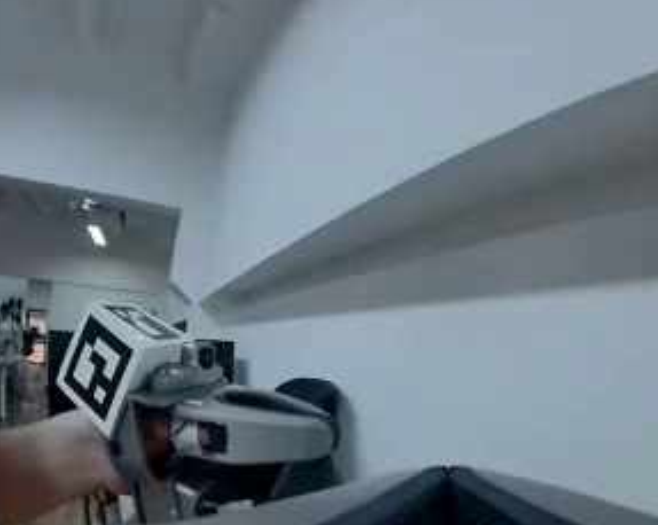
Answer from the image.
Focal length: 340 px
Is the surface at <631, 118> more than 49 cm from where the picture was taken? no
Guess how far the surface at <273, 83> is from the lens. The surface at <273, 83> is at a depth of 172.1 cm.
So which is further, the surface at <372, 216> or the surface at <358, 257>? In this photo, of the surface at <372, 216> and the surface at <358, 257>, the more distant one is the surface at <358, 257>.
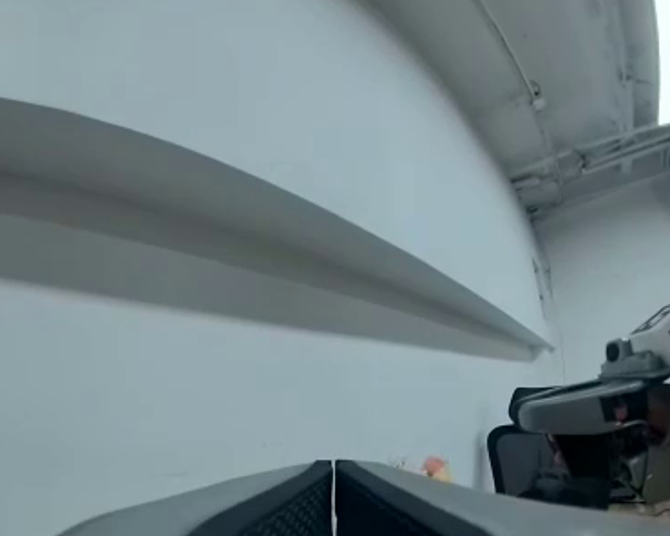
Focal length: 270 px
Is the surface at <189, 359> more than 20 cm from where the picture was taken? yes
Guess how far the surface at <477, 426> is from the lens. The surface at <477, 426> is at a depth of 91.5 cm.
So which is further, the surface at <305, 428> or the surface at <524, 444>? In this photo, of the surface at <305, 428> and the surface at <524, 444>, the more distant one is the surface at <524, 444>.
